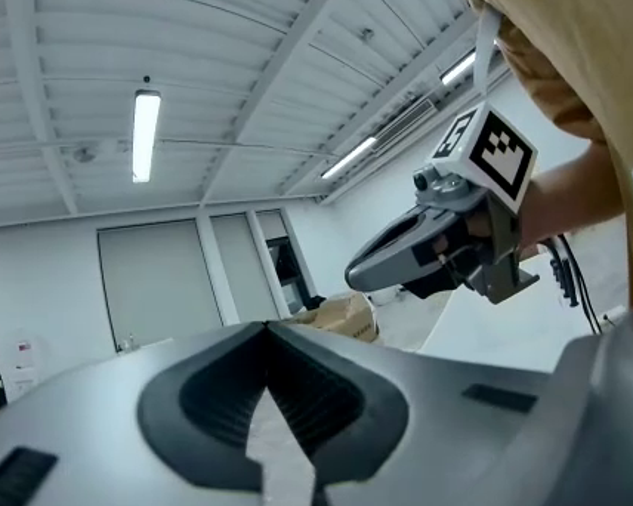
Query: What's the distance to the spot at (345, 162) from the camera position? (Unit: meters)
Result: 3.56 m
Query: Check whether the distance from the camera to the spot at (290, 230) exceeds 2 m.
Result: yes
Query: Please compare the spot at (355, 324) and the spot at (373, 286) and say which is nearer to the camera.
Result: the spot at (373, 286)
Query: What's the distance to the spot at (240, 311) from the camera position? (Unit: meters)
Result: 3.42 m
Query: How much is the distance from the spot at (240, 311) to the spot at (61, 258)? (Unit: meters)
Result: 2.76 m
